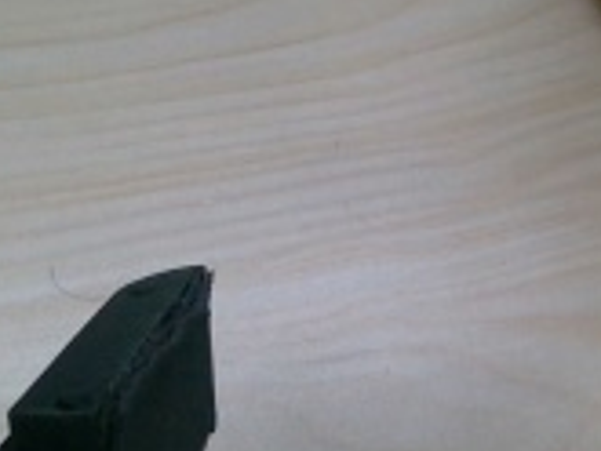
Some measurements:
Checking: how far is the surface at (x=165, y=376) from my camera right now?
8.3 cm.
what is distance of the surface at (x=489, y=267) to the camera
18.0 cm.
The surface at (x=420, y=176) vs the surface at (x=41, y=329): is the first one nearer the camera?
No.
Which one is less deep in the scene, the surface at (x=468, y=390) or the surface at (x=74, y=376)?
The surface at (x=74, y=376).
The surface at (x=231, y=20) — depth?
22.3 cm.
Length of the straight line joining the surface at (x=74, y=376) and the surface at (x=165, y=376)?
1.0 cm.
